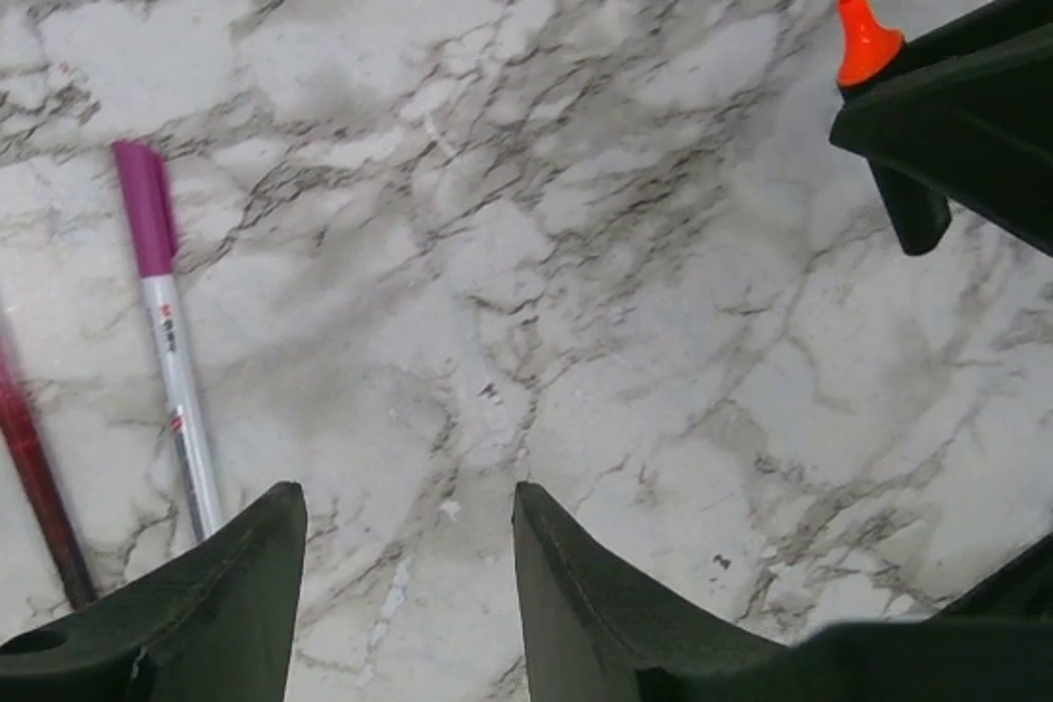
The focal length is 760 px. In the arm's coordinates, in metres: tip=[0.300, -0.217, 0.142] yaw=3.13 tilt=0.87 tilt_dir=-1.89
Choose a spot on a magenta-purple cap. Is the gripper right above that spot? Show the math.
Magenta-purple cap: pixel (141, 170)
Where the gripper would land: (304, 440)
Gap right in the picture ~ -0.052 m
Gap up in the picture ~ 0.087 m
Picture right, in the arm's axes = (cos(yaw), sin(yaw)) = (cos(3.13), sin(3.13)) = (-1.000, 0.012)
Picture up, in the arm's axes = (-sin(yaw), cos(yaw)) = (-0.012, -1.000)
Move = gap right * picture right + gap up * picture up = -0.052 * (-1.000, 0.012) + 0.087 * (-0.012, -1.000) = (0.051, -0.088) m
New position = tip + move = (0.300, -0.217) + (0.051, -0.088) = (0.351, -0.305) m
Length of the move = sqrt(0.051**2 + (-0.088)**2) = 0.102 m
Lined up (within 0.02 m)? 0.102 >= 0.02, so no
